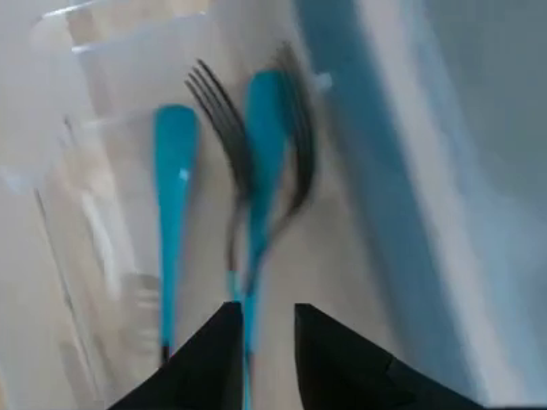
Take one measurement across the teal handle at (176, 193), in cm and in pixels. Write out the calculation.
Real span ≈ 8.7 cm
Endpoints: (176, 104), (176, 318)
Apparent span = 318 - 104 = 214 px
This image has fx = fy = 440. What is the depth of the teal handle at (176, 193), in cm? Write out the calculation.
Depth = focal length * real span / apparent span = 440 * 8.7 / 214 = 17.9 cm
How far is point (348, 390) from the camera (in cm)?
6.8
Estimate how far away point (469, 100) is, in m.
0.187
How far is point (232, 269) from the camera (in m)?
0.179
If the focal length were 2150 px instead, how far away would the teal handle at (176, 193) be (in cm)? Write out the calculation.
Depth = focal length * real span / apparent span = 2150 * 8.7 / 214 = 87.4 cm
